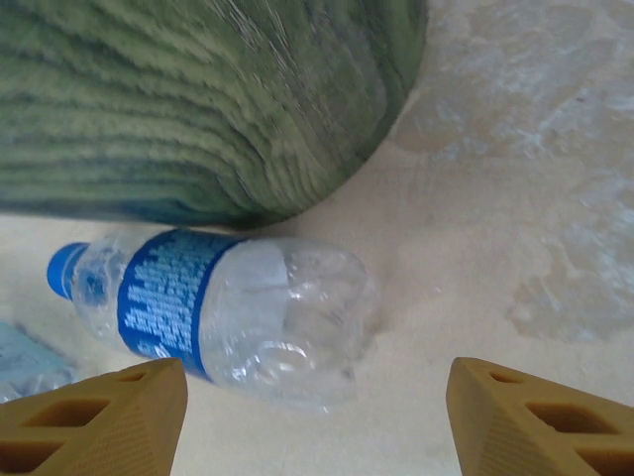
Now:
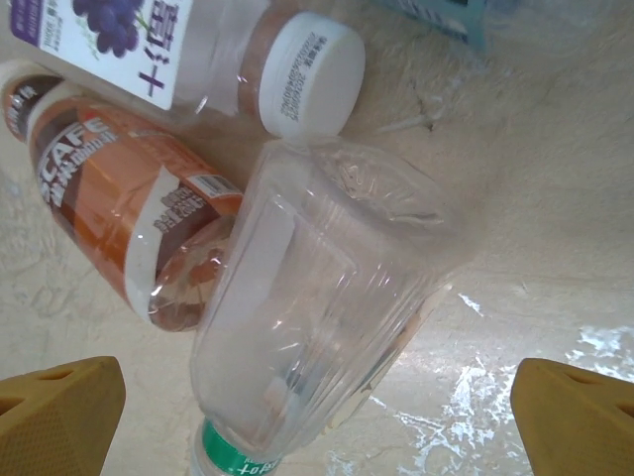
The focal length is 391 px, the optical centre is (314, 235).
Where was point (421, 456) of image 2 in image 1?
out of view
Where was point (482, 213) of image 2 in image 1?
out of view
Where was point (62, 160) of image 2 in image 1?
out of view
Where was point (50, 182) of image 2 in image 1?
out of view
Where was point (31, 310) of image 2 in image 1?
out of view
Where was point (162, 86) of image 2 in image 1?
out of view
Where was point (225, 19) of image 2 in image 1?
out of view
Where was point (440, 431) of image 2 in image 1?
out of view
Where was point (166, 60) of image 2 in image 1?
out of view
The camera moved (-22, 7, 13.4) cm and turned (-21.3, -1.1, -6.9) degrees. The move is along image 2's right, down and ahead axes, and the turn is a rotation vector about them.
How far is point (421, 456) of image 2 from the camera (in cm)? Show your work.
Match in image 1: out of view, so can't triangulate
Depth ≈ 16.5 cm
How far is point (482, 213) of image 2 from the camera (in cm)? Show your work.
Match in image 1: out of view, so can't triangulate
Depth ≈ 13.7 cm
